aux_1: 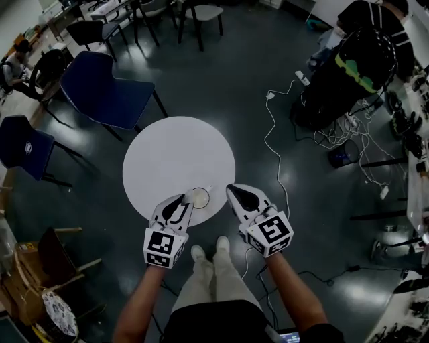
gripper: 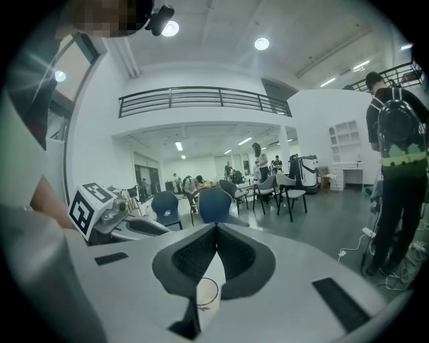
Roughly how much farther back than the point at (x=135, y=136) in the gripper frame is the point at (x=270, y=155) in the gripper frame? 5.35 metres
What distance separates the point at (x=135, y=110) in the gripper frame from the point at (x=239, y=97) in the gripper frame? 3.77 metres
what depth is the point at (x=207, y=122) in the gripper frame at 2.88 metres
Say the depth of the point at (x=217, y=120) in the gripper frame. 2.90 metres
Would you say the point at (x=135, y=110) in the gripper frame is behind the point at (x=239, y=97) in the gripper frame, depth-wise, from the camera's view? no
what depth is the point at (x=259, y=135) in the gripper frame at 5.29 metres
